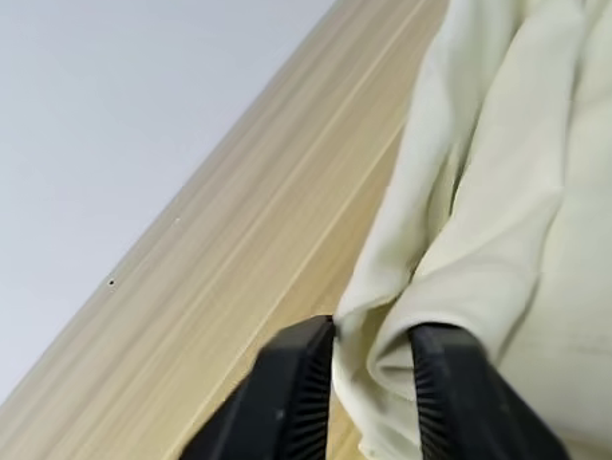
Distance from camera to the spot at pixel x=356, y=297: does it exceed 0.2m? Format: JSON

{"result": false}

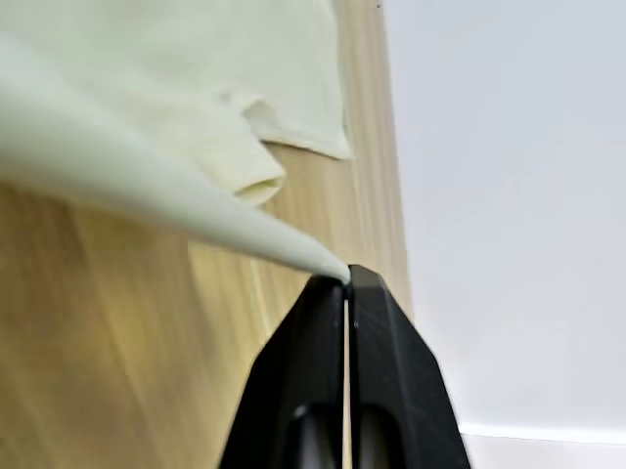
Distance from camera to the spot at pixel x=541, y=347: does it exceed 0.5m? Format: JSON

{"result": true}

